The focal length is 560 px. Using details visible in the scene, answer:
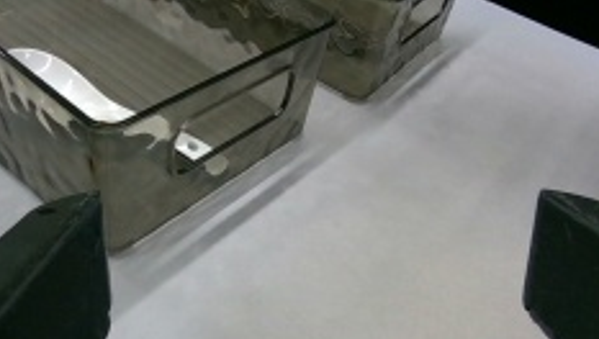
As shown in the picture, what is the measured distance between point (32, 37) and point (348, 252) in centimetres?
24.9

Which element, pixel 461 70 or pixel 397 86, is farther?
pixel 461 70

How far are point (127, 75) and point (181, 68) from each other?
1.43 inches

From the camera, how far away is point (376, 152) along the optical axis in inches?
13.58

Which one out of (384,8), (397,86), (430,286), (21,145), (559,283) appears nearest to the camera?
(559,283)

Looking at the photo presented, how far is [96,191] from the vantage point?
221 millimetres

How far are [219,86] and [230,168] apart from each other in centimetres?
6.4

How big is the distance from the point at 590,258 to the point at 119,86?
30.4 centimetres

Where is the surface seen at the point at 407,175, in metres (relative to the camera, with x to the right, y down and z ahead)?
(0.064, 0.004, 0.334)

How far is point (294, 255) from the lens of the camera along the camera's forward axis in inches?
10.66

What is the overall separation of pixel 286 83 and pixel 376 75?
0.088m

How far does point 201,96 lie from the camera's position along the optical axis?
229 millimetres

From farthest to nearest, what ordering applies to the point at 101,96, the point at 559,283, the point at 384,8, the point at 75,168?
the point at 384,8 → the point at 101,96 → the point at 75,168 → the point at 559,283

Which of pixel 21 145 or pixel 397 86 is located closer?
pixel 21 145

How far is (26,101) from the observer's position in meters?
0.224

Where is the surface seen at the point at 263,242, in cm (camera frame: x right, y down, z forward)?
(-1.8, 3.6, 27.3)

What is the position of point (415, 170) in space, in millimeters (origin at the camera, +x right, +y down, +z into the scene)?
(69, 1, 340)

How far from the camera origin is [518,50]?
49.5 centimetres

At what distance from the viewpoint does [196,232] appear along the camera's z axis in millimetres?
269

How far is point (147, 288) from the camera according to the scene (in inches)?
9.44

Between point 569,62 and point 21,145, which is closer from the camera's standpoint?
point 21,145

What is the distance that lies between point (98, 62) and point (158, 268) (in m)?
0.165

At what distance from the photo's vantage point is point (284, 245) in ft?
0.902
